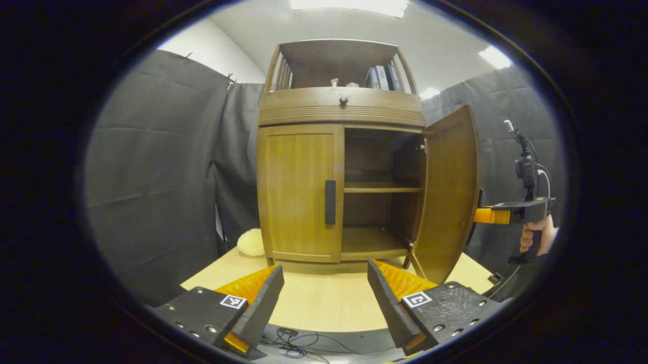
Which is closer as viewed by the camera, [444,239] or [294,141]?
[444,239]

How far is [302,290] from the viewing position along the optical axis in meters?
0.42

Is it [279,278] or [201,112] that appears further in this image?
[201,112]

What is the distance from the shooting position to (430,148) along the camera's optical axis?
419mm

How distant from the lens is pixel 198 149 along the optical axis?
2.637 ft

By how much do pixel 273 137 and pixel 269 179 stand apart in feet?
0.51

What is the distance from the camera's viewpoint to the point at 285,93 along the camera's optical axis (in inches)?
18.60

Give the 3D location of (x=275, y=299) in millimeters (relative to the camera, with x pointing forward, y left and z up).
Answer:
(105, 43, -115)

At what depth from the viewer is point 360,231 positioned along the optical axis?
2.545 ft

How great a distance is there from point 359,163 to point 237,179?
809mm

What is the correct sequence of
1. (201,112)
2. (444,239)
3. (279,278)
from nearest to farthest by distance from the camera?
(279,278) < (444,239) < (201,112)

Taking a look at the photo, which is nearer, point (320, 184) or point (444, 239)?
point (444, 239)

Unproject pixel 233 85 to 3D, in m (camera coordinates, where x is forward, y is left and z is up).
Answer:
(1.024, 0.814, 1.028)

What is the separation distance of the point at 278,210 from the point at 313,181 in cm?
15.8

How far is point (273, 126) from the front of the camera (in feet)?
1.60

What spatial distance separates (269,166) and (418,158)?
52.2 centimetres

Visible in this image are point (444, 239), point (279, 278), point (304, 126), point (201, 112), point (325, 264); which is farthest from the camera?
point (201, 112)

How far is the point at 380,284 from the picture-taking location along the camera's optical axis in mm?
102

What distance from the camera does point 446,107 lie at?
1062 mm

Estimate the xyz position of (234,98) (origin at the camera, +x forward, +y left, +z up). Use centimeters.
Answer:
(100.5, 73.8, 81.0)

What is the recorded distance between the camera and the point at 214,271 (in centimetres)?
46.6

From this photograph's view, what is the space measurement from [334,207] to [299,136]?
269 mm

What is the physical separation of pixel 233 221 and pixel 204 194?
0.31m
